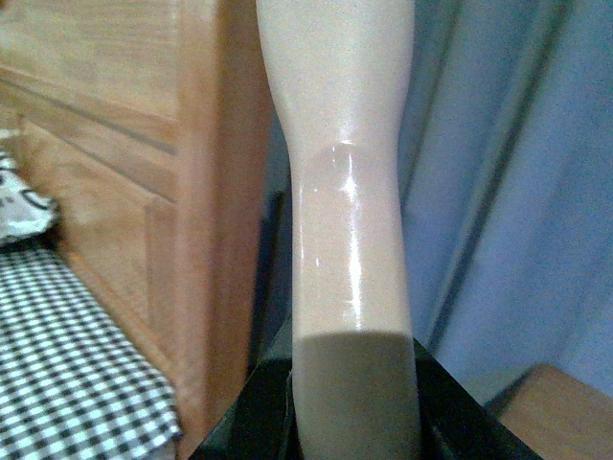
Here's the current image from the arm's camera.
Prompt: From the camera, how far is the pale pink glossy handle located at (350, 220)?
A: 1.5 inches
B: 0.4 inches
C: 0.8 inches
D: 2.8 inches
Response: D

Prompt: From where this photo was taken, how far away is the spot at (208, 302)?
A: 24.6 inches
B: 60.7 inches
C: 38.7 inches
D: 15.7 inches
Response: D

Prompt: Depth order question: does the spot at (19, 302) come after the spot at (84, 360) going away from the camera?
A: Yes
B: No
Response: A

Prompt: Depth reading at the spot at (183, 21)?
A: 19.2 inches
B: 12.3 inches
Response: B

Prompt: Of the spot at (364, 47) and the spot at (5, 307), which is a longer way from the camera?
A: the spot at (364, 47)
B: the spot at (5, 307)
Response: B

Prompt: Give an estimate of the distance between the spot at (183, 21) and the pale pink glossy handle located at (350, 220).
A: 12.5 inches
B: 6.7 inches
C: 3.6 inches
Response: A

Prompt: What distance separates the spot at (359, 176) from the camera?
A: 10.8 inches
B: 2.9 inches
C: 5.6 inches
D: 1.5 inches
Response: B

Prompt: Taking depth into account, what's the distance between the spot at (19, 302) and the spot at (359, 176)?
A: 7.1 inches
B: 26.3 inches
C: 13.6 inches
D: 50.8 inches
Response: B

